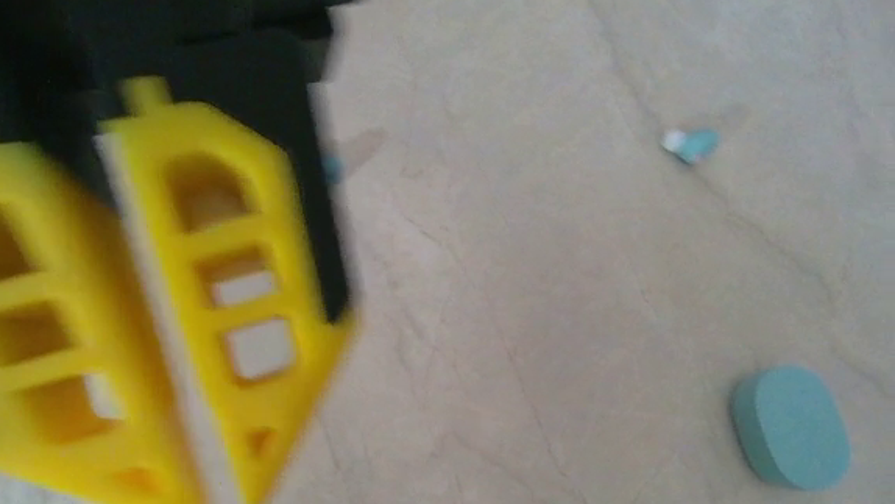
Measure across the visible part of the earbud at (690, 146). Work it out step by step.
Real size ≈ 2.6 cm
Edge pixels: (665, 148), (716, 145)
Apparent size = sqrt((716 - 665)^2 + (148 - 145)^2) = 51 px
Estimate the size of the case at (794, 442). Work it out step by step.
Real size ≈ 5.8 cm
Edge pixels: (767, 368), (812, 490)
Apparent size = sqrt((812 - 767)^2 + (490 - 368)^2) = 130 px
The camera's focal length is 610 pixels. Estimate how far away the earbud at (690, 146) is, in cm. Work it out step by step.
Distance = focal length * real size / apparent size = 610 * 2.6 / 51 = 31.1 cm
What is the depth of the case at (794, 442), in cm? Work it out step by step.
Distance = focal length * real size / apparent size = 610 * 5.8 / 130 = 27.2 cm
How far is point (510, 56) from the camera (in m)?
0.347
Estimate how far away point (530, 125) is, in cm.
33.8
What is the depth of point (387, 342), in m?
0.306
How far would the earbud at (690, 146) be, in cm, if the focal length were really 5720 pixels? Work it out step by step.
Distance = focal length * real size / apparent size = 5720 * 2.6 / 51 = 291.6 cm
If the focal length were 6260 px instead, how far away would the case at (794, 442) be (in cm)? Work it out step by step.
Distance = focal length * real size / apparent size = 6260 * 5.8 / 130 = 279.3 cm
